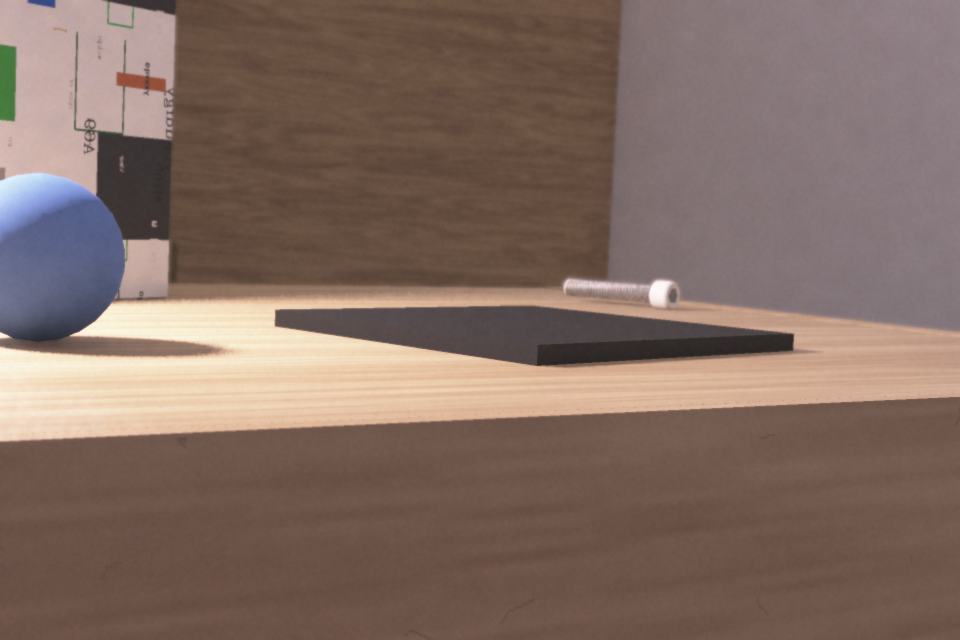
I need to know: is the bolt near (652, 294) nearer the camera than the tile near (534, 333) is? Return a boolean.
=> False
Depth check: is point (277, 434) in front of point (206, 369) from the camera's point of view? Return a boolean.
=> True
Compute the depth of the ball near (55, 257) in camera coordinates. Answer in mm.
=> About 250 millimeters.
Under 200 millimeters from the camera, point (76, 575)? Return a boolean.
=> True
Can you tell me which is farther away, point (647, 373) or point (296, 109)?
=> Point (296, 109).
